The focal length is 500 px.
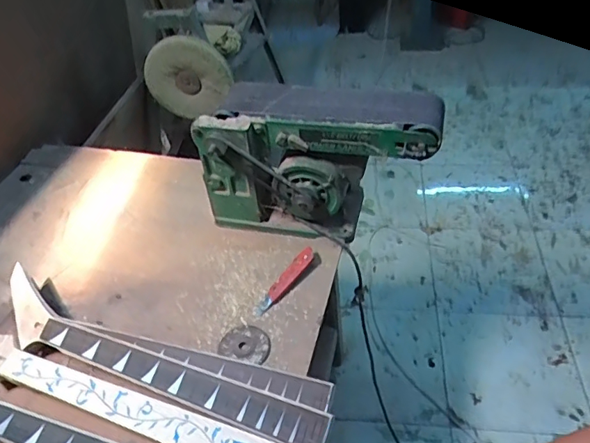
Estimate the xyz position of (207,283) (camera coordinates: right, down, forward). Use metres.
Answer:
(-0.169, 0.120, 0.960)

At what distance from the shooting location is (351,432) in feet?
4.619

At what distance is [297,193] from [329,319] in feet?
1.904

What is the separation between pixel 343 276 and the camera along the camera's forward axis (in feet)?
5.411

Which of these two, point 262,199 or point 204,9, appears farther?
point 204,9

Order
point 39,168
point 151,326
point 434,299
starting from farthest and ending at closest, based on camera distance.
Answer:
point 434,299, point 39,168, point 151,326

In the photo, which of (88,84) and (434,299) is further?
(434,299)

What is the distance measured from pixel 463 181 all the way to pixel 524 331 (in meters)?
0.797

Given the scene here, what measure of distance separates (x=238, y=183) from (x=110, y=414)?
0.456 meters

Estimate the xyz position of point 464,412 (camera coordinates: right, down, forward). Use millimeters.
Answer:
(486, 548, 1424)

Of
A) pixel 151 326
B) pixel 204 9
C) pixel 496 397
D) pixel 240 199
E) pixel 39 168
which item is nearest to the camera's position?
pixel 151 326

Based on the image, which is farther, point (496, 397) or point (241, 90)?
point (496, 397)

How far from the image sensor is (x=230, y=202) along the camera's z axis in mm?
1008

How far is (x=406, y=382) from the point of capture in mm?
1503

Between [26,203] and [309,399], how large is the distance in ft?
2.746

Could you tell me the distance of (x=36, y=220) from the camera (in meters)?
1.126

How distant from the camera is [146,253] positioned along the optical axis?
3.377 feet

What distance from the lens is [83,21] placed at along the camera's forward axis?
1493 millimetres

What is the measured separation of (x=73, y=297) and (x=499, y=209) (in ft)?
4.993

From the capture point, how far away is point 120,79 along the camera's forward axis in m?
1.711

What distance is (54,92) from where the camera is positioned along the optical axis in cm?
137.6

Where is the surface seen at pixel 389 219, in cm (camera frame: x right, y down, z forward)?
(37.1, -1.0, 195.3)

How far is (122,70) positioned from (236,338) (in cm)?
123.7
